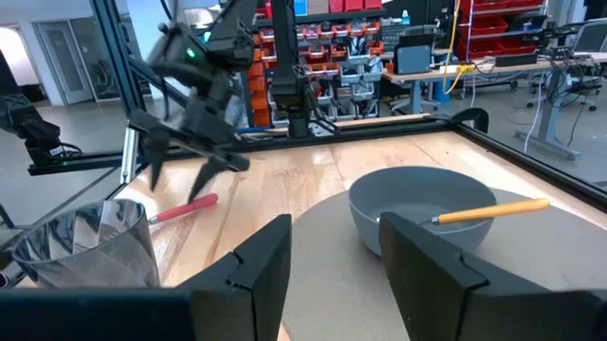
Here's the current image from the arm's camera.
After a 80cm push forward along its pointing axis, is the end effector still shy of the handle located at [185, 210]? nope
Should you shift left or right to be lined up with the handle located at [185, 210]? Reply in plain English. That's left.
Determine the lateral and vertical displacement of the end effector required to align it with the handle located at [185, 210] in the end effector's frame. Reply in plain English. Shift 19.7cm to the left and 16.8cm down.
